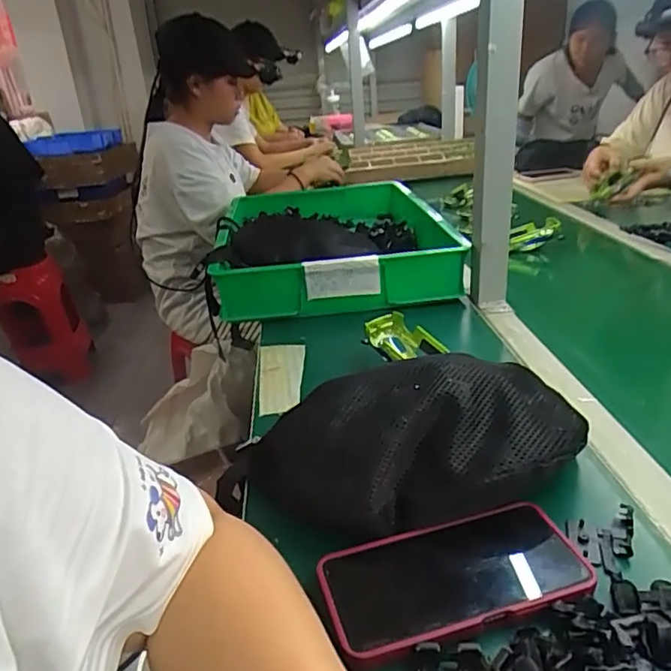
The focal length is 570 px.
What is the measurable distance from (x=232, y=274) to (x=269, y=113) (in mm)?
2082

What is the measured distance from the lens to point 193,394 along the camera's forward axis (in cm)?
139.3

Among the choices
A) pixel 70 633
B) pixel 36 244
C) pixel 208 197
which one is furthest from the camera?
pixel 36 244

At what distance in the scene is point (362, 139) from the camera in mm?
2172

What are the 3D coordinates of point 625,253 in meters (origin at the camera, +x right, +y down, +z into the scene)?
(0.486, -0.138, 0.951)

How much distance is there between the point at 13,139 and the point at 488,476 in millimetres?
1892

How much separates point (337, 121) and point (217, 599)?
276.5 centimetres

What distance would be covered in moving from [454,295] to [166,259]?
2.757 feet

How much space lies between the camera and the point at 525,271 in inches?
41.03

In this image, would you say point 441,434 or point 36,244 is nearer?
point 441,434

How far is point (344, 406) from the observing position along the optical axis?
0.433 m

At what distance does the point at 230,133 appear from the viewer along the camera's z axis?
1.731 m

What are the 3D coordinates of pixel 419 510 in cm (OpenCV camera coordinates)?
(5.9, 12.3, 40.0)

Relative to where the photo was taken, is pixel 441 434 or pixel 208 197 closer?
pixel 441 434

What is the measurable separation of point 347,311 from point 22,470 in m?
0.594

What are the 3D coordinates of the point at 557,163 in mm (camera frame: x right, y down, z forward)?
(599, -465, 1534)

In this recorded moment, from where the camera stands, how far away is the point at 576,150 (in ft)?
4.955

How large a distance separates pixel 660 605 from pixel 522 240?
2.460 ft

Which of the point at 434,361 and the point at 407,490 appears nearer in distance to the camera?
the point at 407,490

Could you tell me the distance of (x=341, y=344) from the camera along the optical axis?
785 millimetres

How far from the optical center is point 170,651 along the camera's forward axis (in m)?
0.285

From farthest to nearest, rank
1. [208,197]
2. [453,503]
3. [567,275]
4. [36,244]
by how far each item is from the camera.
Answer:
[36,244], [208,197], [567,275], [453,503]

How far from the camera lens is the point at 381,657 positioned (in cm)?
32.2
